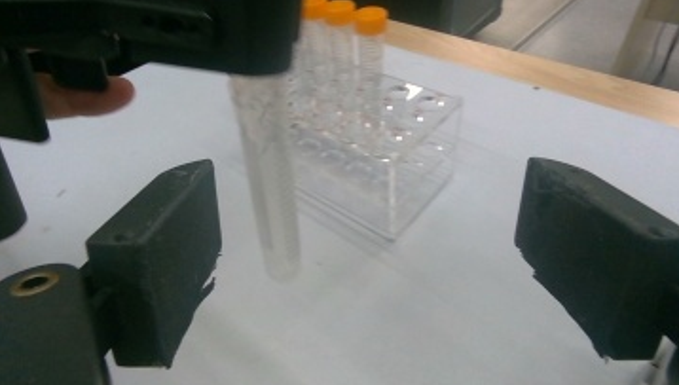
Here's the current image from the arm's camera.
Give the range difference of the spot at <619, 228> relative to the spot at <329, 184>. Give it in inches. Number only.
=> -9.4
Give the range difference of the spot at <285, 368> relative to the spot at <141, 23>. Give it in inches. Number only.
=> 5.3
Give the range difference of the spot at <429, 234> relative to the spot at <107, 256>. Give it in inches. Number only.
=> 8.6
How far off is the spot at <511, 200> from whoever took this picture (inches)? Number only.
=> 11.9
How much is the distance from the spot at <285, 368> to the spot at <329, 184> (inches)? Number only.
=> 5.3
